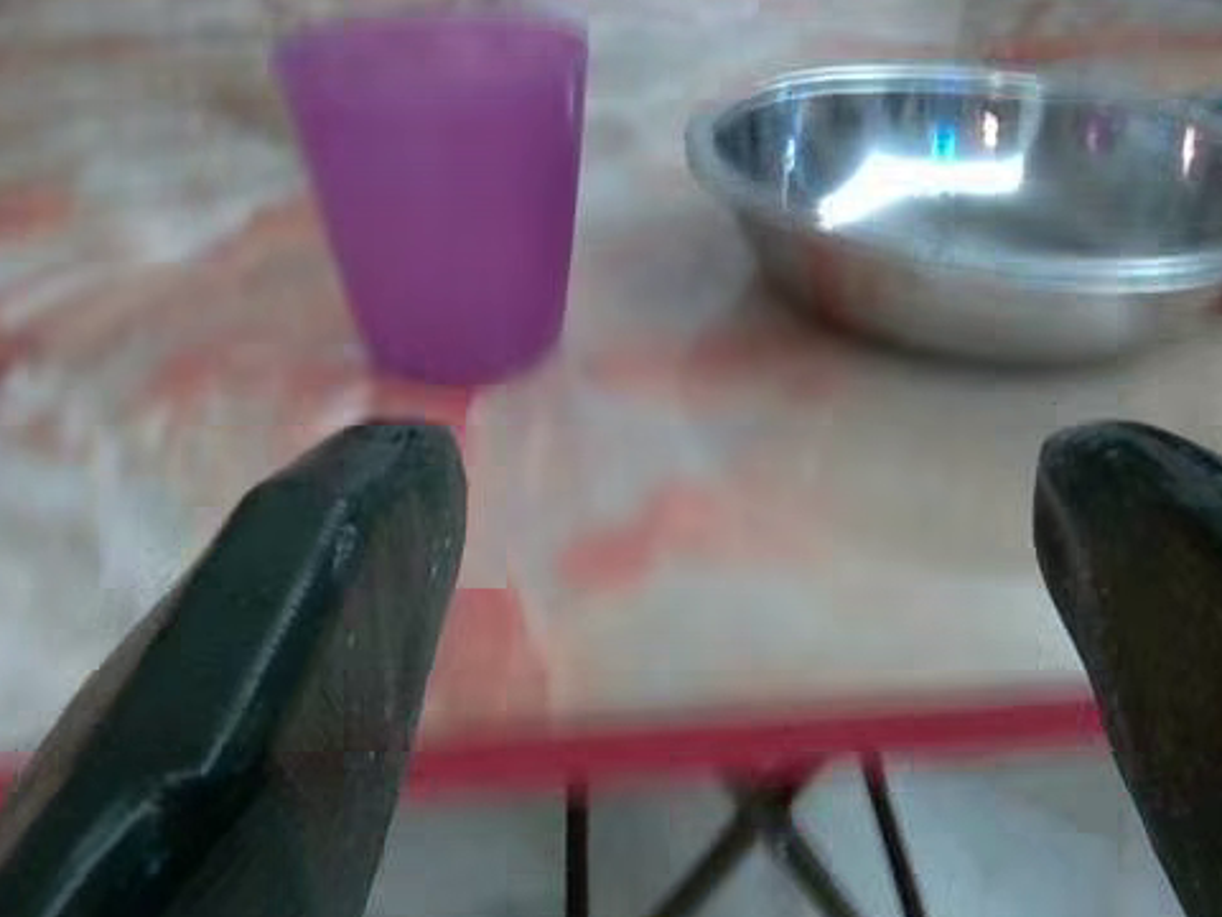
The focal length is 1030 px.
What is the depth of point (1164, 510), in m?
0.079
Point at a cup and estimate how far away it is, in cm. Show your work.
Pixel: (436, 184)
Endpoints: (316, 199), (576, 199)
Span in pixels = 576 - 316 = 260 px
Physical span: about 6.3 cm
Distance from the camera = focal length * physical span / span in pixels = 1030 * 6.3 / 260 = 25.0 cm
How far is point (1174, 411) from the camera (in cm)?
26.4
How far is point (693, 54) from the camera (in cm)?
59.1
